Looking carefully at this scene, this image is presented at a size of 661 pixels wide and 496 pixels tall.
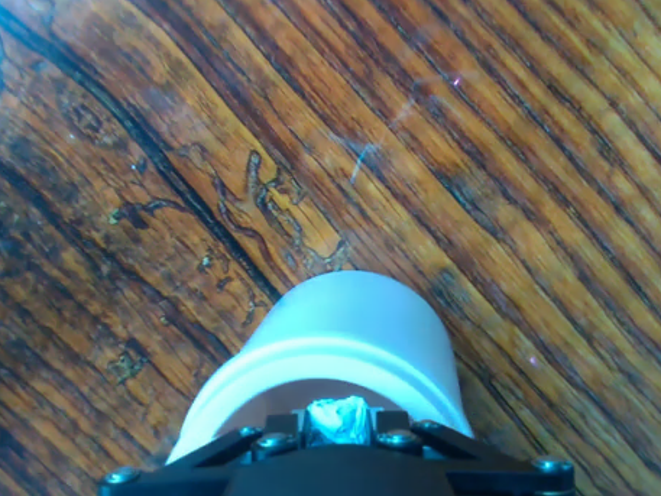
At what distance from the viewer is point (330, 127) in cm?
39.2

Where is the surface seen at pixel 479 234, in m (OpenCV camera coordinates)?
(0.091, -0.008, 0.395)

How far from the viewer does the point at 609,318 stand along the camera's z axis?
1.296ft

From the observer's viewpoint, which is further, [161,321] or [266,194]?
[161,321]

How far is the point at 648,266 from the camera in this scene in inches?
15.16

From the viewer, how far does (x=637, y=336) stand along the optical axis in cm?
39.5

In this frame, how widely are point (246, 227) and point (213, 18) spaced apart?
0.127m

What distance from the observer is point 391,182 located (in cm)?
39.5

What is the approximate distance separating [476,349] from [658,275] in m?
0.116

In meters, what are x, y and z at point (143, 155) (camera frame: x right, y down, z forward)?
(-0.116, -0.058, 0.411)

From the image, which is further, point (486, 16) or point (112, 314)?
point (112, 314)

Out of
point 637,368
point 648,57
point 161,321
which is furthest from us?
point 161,321

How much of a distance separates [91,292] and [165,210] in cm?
7.7

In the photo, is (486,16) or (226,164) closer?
(486,16)

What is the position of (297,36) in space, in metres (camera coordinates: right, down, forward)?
(-0.019, -0.124, 0.383)

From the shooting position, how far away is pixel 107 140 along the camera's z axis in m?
0.412

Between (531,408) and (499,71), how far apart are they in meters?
0.210

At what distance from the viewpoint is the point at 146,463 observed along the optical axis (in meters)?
0.460

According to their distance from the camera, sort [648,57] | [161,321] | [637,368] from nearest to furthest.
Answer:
[648,57]
[637,368]
[161,321]

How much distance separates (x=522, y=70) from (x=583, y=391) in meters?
0.201

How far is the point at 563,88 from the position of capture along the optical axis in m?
0.370

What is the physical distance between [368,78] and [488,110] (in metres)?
0.073

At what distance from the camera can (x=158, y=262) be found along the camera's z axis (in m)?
0.426
